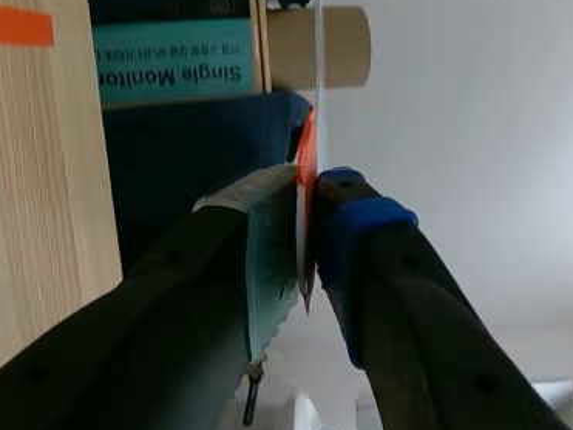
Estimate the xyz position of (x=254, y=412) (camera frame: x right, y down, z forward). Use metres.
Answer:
(-0.122, 0.775, 2.477)

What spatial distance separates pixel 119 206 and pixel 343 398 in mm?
2091

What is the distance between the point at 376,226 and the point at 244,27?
44.5 centimetres

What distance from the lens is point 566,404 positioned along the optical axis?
7.405 ft

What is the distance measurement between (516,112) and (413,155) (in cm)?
25.8

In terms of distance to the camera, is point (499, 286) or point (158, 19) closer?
point (158, 19)

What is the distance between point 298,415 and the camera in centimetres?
215.5

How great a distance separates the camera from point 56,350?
0.238 feet

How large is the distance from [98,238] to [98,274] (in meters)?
0.024

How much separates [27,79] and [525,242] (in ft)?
5.333

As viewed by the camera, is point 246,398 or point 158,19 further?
point 246,398

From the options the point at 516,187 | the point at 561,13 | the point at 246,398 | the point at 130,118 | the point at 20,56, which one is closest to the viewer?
the point at 20,56

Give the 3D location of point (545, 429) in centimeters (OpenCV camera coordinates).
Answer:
(2.6, 2.2, 5.9)

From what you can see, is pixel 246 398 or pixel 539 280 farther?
pixel 246 398

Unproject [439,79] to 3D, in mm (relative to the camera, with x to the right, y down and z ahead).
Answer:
(301, -267, 1154)

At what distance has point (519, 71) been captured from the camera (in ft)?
3.679

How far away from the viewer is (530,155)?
1.359 meters

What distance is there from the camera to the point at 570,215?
1.590m

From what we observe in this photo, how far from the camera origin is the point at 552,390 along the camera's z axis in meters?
2.290

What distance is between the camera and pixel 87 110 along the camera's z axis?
1.386 feet

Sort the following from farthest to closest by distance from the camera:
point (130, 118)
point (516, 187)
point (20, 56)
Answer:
point (516, 187) → point (130, 118) → point (20, 56)

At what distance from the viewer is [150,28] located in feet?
1.655

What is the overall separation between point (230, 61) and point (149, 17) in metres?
0.073
